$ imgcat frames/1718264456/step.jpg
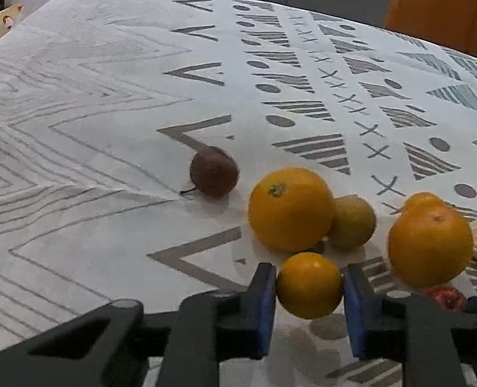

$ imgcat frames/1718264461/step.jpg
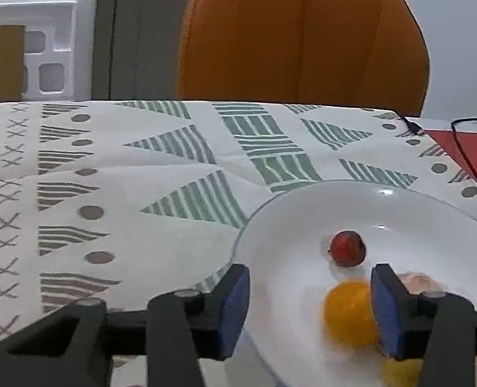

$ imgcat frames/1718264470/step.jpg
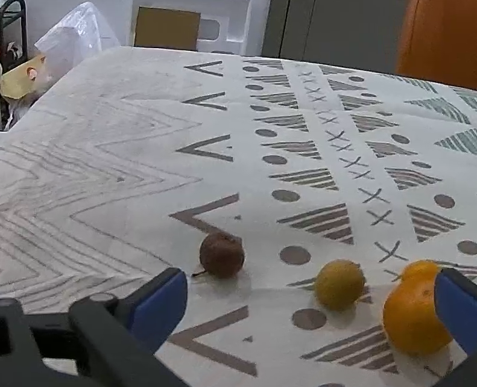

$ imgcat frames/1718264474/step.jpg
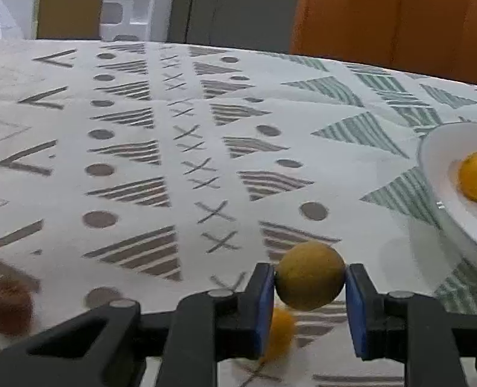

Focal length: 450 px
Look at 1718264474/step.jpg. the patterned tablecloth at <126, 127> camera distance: 312 mm
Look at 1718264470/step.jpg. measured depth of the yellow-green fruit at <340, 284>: 224 mm
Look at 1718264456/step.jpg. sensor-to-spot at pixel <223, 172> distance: 216 mm
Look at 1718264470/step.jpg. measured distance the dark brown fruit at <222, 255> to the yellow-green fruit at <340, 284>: 63 mm
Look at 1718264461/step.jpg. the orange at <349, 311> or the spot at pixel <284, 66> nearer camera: the orange at <349, 311>
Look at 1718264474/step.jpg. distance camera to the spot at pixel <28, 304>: 175 mm
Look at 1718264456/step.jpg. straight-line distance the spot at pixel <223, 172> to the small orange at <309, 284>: 89 mm
